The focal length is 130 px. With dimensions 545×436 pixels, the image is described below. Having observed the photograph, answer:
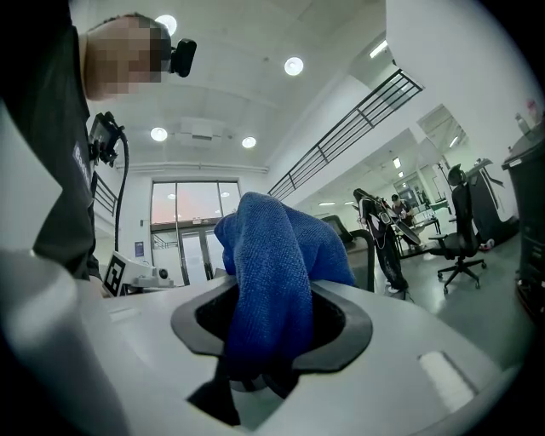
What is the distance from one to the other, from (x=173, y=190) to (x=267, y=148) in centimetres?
422.6

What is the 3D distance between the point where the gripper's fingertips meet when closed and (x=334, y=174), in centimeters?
368.4

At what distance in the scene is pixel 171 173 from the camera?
13.096 ft

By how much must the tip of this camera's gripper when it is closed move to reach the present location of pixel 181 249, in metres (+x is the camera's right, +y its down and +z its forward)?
(-2.967, 1.146, 3.542)

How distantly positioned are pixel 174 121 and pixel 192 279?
515.9 cm

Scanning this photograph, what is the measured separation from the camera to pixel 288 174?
15.613 feet

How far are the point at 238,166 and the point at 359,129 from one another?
4.52 meters

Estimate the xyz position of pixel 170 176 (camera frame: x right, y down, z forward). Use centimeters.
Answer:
(-378.5, -135.0, 398.4)

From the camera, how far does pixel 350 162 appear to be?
277.0 cm

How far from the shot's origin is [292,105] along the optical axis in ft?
11.99

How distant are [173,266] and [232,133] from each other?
16.475 ft

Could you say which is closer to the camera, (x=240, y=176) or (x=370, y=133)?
(x=370, y=133)

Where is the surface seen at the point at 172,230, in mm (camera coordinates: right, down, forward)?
(-3376, 597, 3702)

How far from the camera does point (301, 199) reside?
4272 mm

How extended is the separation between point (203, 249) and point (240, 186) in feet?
9.80

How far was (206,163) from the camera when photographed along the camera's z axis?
4550 mm

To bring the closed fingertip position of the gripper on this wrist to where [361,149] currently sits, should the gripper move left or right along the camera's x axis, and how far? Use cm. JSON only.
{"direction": "right", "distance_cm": 211.8}

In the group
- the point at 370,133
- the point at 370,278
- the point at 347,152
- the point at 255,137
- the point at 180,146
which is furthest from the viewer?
the point at 255,137

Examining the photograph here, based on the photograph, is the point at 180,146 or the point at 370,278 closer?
the point at 370,278

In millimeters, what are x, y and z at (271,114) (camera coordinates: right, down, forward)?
(-28, -3526, 3952)

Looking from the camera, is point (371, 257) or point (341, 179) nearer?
point (371, 257)

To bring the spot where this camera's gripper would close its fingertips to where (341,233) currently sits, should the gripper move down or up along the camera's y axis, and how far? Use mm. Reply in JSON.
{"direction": "down", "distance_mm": 60}

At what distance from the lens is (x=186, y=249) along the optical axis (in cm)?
373.2

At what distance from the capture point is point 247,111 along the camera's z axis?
144.01 inches

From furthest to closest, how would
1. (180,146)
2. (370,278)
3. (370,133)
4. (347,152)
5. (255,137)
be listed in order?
(255,137) > (180,146) > (347,152) > (370,133) > (370,278)

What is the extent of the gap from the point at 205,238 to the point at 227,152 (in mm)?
3481

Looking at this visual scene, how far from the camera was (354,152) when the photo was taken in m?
2.65
